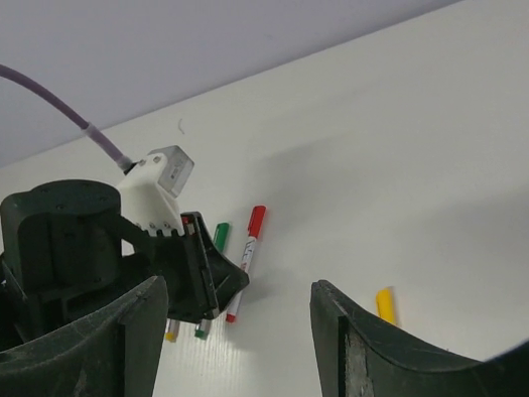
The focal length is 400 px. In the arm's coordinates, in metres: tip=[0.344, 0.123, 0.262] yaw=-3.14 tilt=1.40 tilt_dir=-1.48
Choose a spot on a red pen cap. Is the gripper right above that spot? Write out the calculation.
Red pen cap: at (254, 227)
Spot straight below the gripper: (376, 380)
Gap right in the image ≈ -0.113 m
Gap up in the image ≈ 0.176 m
Image right, in the arm's axes = (cos(yaw), sin(yaw)) = (cos(-3.14), sin(-3.14)) = (-1.000, -0.002)
Image up, in the arm's axes = (-sin(yaw), cos(yaw)) = (0.002, -1.000)
Move = gap right * image right + gap up * image up = -0.113 * (-1.000, -0.002) + 0.176 * (0.002, -1.000) = (0.113, -0.176) m
New position = tip + move = (0.344, 0.123) + (0.113, -0.176) = (0.457, -0.053) m
Length of the move = sqrt(0.113^2 + (-0.176)^2) = 0.209 m
Lined up (within 0.02 m)? 0.209 >= 0.02, so no
